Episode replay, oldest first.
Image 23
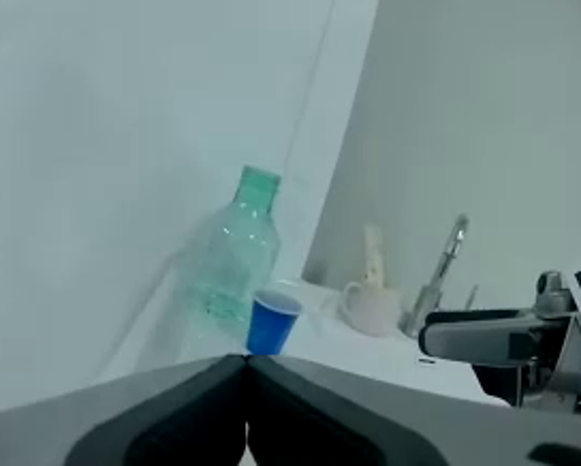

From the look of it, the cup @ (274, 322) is 0.422 m from the camera.
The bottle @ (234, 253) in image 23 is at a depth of 0.480 m.
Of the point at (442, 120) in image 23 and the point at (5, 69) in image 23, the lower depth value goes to the point at (5, 69) in image 23.
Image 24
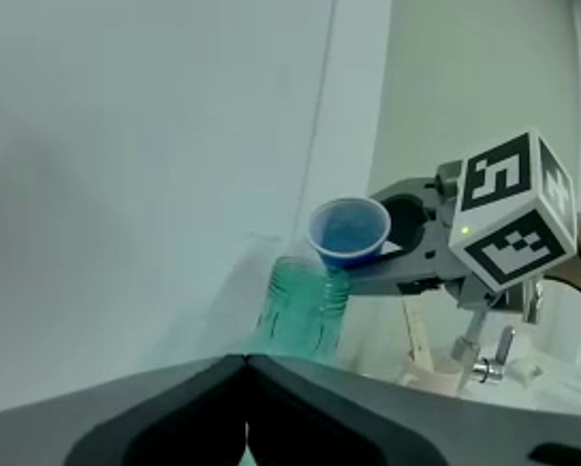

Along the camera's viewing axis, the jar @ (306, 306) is 0.236 m out.
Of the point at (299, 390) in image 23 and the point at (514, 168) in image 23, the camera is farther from the point at (514, 168) in image 23.
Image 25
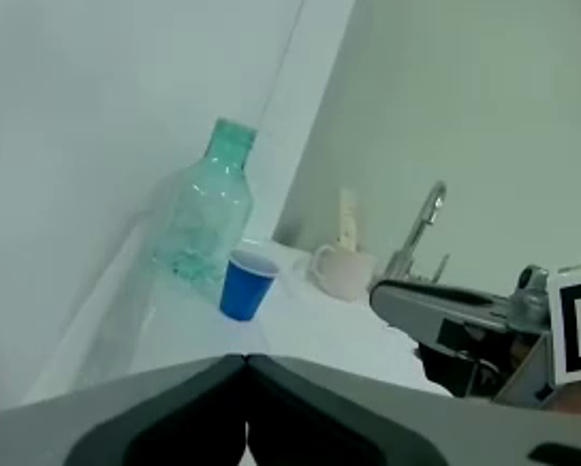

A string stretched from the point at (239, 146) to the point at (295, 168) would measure 0.177 m.
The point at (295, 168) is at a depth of 0.602 m.
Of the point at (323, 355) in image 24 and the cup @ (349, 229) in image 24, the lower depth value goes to the point at (323, 355) in image 24.
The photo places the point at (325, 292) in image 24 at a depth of 0.239 m.
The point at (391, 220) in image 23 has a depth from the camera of 0.841 m.
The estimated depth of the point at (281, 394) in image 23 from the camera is 0.090 m.
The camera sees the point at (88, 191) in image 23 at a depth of 0.582 m.
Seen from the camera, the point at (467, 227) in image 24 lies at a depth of 0.199 m.
